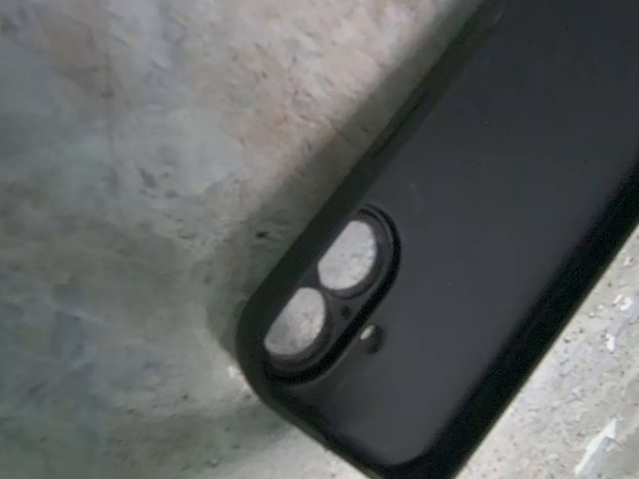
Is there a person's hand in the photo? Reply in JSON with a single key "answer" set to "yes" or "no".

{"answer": "no"}

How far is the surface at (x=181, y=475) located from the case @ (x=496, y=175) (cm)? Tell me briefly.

9.6 cm or so.

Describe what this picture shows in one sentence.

A black phone case with two round camera openings lies at an angle on a rough, mottled grey surface.

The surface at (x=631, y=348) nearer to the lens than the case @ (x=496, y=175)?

no

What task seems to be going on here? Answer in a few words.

Possibly picking up a phone case

